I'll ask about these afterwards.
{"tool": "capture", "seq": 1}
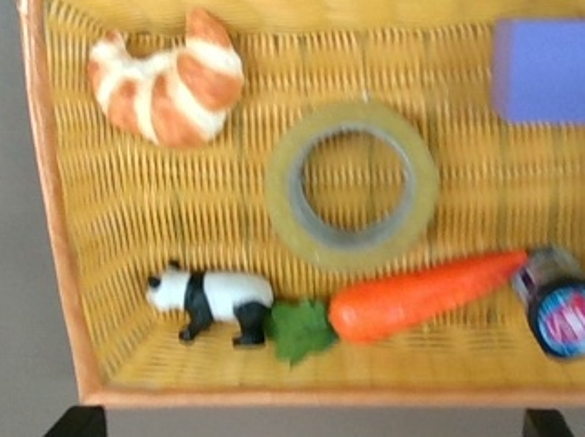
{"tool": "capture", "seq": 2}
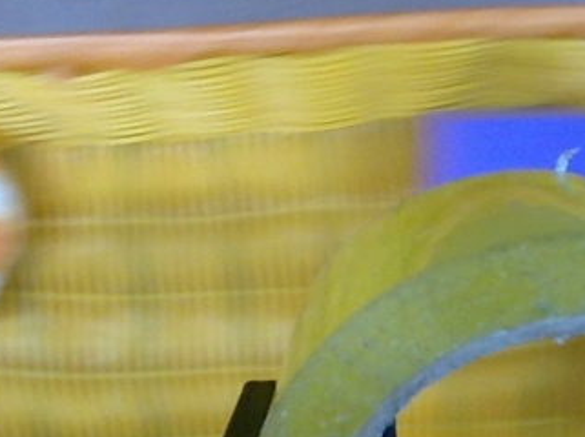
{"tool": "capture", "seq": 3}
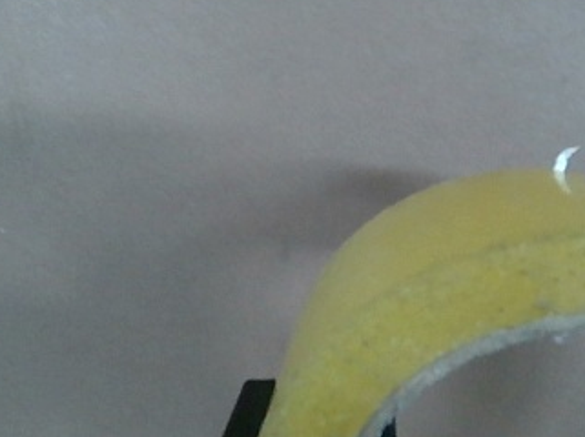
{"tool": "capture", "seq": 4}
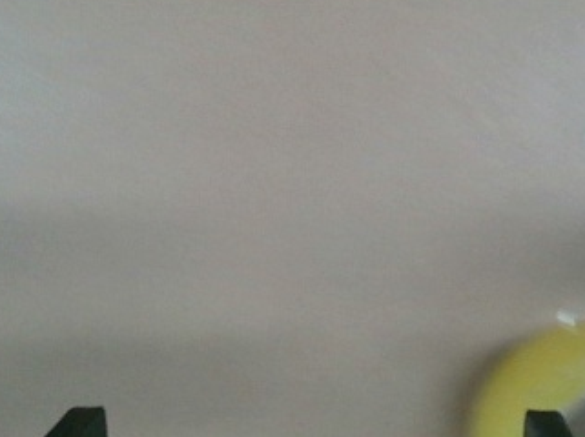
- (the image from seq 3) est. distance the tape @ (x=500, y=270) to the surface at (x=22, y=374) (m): 0.195
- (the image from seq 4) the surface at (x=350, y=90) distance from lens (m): 0.319
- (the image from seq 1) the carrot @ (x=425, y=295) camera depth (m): 0.480
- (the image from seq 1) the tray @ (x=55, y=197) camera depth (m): 0.466
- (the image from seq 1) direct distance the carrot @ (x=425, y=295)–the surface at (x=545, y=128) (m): 0.141
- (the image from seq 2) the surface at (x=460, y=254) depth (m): 0.112
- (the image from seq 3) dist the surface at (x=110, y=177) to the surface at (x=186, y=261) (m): 0.037
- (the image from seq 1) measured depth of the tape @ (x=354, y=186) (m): 0.499
